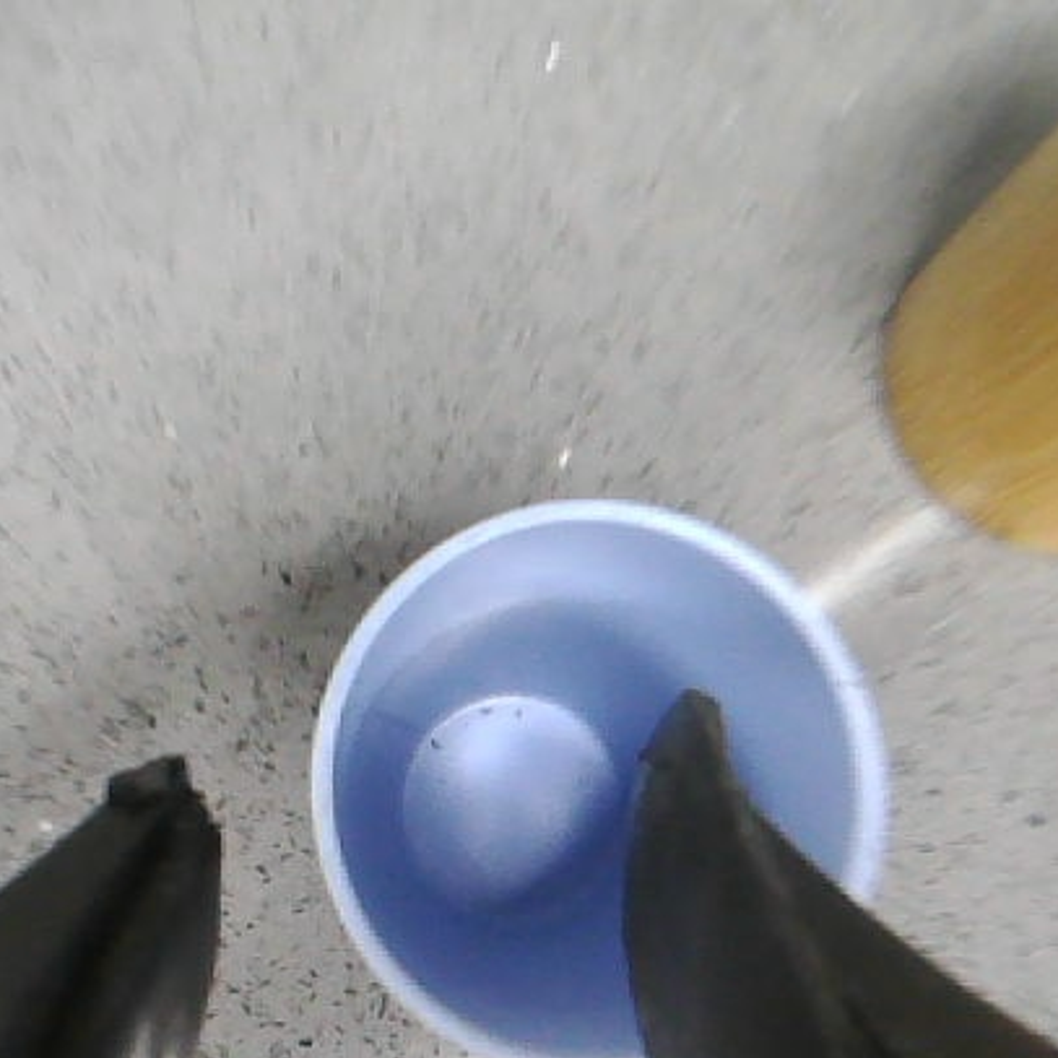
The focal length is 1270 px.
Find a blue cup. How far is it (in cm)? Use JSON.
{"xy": [508, 677], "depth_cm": 27.1}
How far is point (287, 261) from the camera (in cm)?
29.9
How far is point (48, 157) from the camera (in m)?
0.301
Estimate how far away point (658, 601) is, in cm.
19.9
